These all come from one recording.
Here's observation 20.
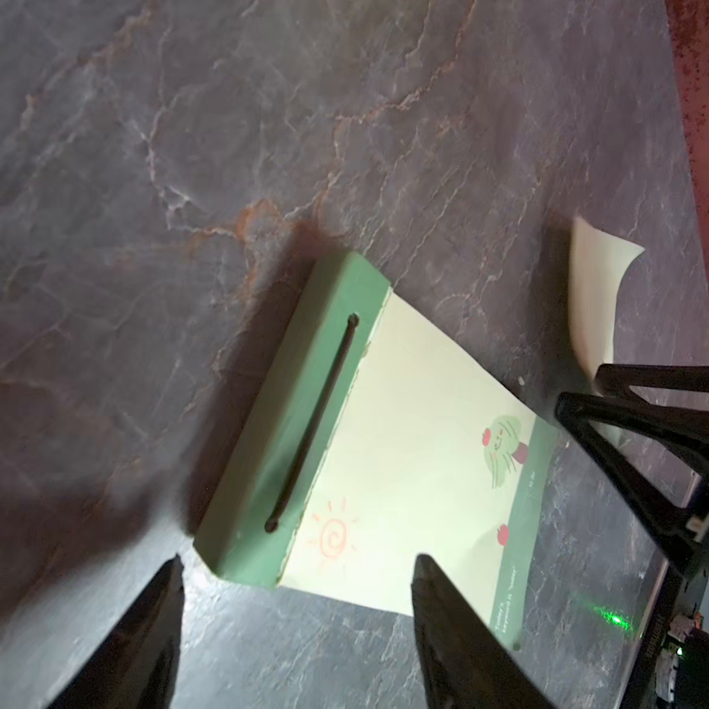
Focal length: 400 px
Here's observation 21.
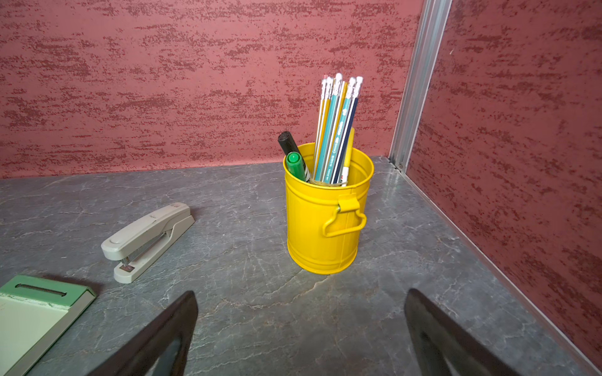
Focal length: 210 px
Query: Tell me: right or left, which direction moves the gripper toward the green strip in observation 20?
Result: Left.
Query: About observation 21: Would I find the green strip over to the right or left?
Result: Left.
